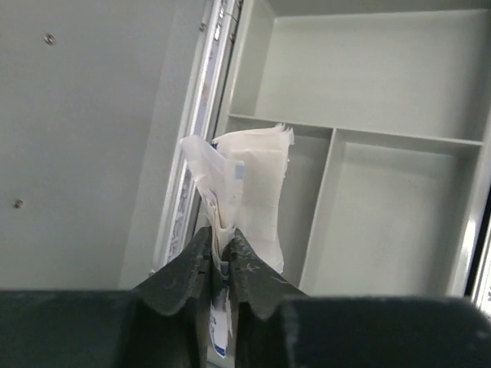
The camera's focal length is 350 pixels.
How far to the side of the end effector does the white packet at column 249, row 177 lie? right 1.1 cm
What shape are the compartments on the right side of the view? They look rectangular, with straight walls between them.
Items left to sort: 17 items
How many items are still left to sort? There are 17 items left to sort.
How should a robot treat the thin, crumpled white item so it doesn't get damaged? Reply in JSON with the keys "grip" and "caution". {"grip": "pinch it gently between the fingers", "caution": "avoid pulling hard, since it looks thin and could tear"}
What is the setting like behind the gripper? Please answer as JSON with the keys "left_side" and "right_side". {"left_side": "a flat grey panel with screws in it", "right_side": "a pale open container split into sections"}
